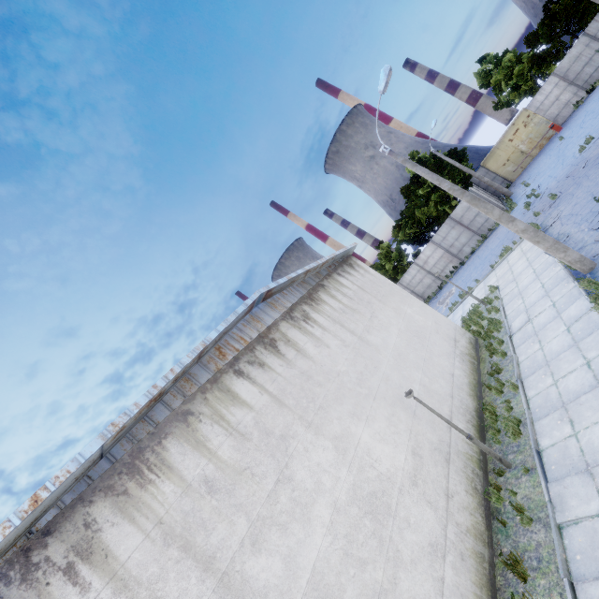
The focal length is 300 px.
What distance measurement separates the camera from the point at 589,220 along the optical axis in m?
13.0

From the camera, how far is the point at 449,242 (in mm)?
29562

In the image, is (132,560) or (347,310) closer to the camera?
(132,560)

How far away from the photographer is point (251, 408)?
743 centimetres

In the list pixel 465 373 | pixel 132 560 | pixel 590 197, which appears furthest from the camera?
pixel 590 197

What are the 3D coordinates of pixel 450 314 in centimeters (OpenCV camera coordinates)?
(1124, 115, 2227)

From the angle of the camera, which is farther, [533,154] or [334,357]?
[533,154]

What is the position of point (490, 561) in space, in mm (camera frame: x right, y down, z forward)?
(4503, 6155, 7047)

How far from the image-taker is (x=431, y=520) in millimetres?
7188

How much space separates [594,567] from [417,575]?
3.08 m

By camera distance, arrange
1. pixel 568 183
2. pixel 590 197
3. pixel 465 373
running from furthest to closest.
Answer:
pixel 568 183
pixel 590 197
pixel 465 373

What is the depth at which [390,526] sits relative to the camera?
6.70 metres

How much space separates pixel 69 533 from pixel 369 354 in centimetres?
889

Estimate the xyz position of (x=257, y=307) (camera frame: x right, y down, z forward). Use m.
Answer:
(-1.43, 0.27, 10.30)

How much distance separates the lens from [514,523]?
285 inches

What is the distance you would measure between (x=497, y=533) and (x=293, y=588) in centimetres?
558

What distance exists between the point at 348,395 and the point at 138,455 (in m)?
5.63

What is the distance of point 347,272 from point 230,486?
1098 centimetres

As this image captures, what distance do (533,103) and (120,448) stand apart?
41.3m

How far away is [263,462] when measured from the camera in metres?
6.59

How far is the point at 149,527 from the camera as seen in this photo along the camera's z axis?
507 centimetres

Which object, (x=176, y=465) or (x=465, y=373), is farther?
(x=465, y=373)

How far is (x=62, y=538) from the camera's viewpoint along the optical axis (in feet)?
15.0
